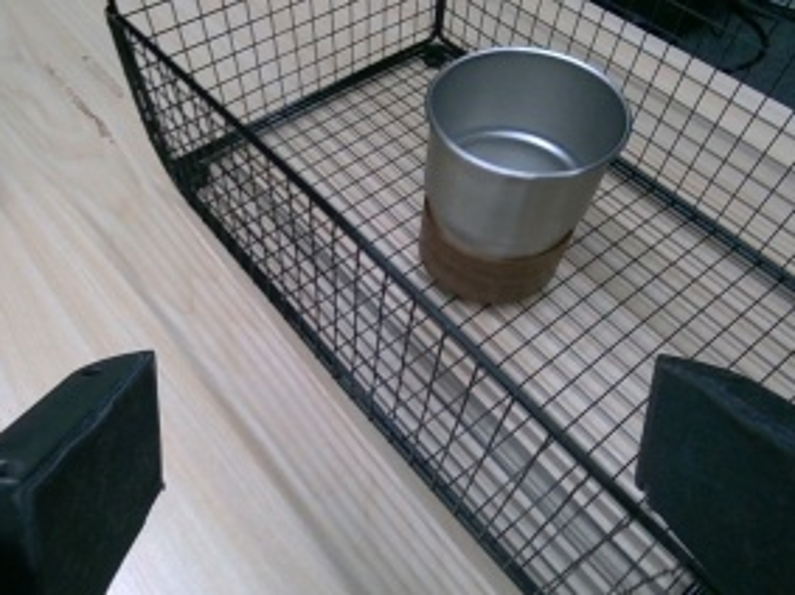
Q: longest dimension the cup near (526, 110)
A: 0.107 m
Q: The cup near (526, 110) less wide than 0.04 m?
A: No
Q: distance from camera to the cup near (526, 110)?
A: 0.277 m
